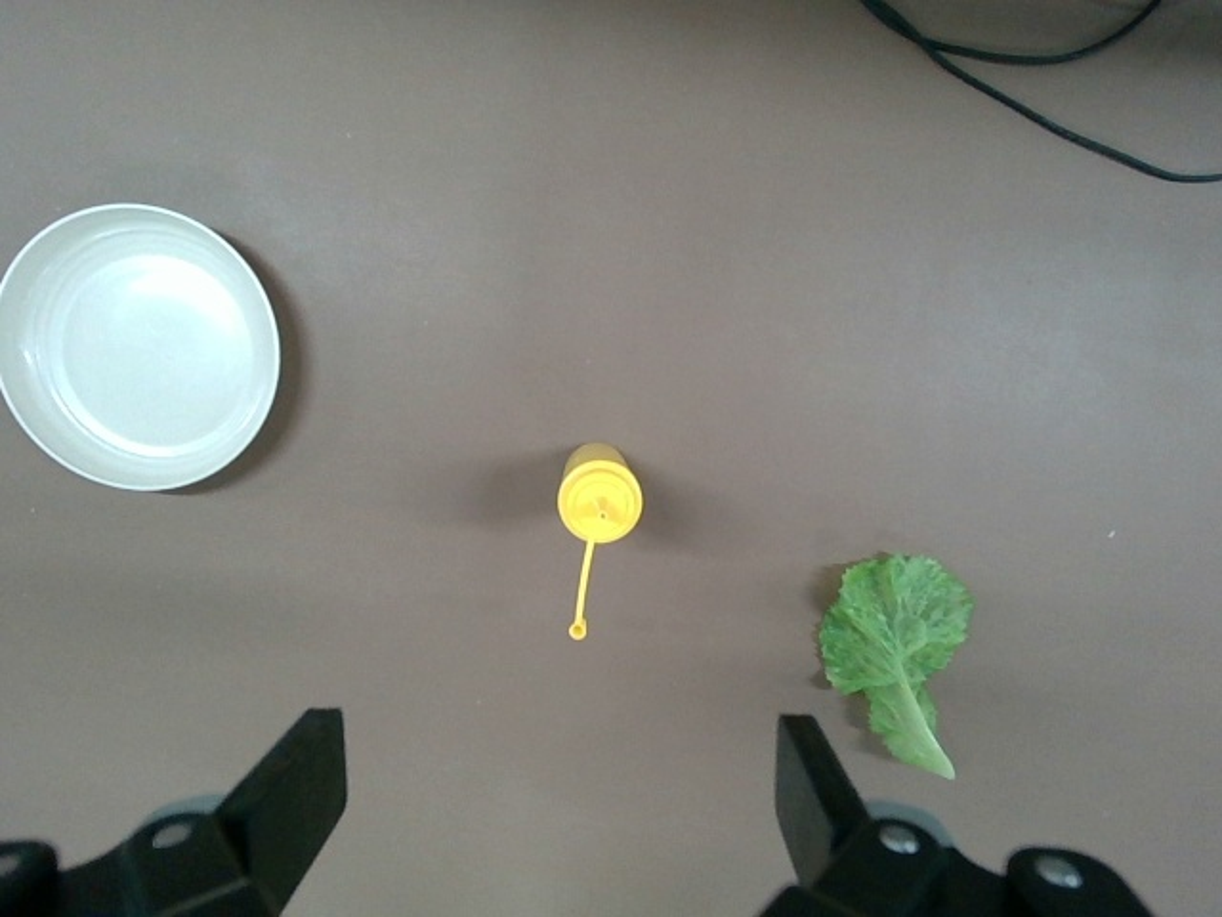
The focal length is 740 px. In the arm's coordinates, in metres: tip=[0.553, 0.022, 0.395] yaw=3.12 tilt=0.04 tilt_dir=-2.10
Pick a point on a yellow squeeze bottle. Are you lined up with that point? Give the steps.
Yellow squeeze bottle: pixel (600, 501)
Spot straight below the gripper: (583, 534)
Offset right in the picture ≈ 0.010 m
Offset up in the picture ≈ 0.018 m
Picture right, in the arm's axes = (cos(yaw), sin(yaw)) = (cos(3.12), sin(3.12)) = (-1.000, 0.022)
Picture up, in the arm's axes = (-sin(yaw), cos(yaw)) = (-0.022, -1.000)
Move = offset right * picture right + offset up * picture up = 0.010 * (-1.000, 0.022) + 0.018 * (-0.022, -1.000) = (-0.010, -0.018) m
Target = tip + move = (0.553, 0.022) + (-0.010, -0.018) = (0.543, 0.004) m
Length of the move = sqrt((-0.010)^2 + (-0.018)^2) = 0.021 m
Lined up (within 0.02 m)? 0.021 >= 0.02, so no
